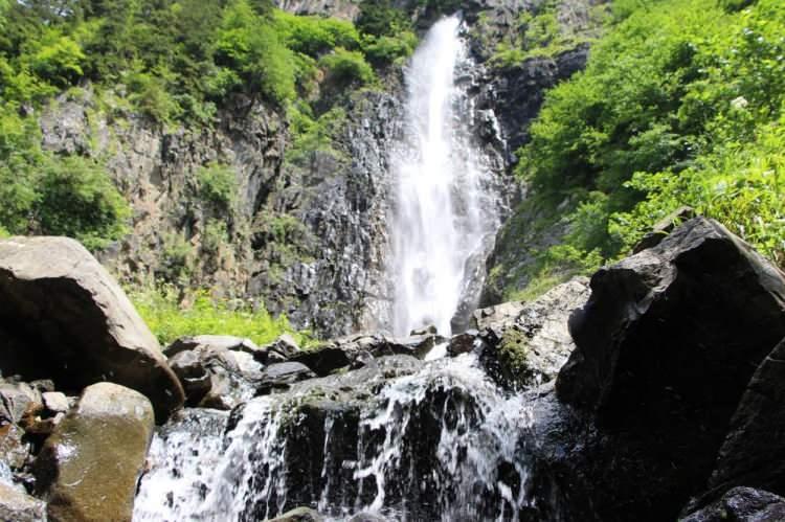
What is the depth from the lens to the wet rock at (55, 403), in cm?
641.0
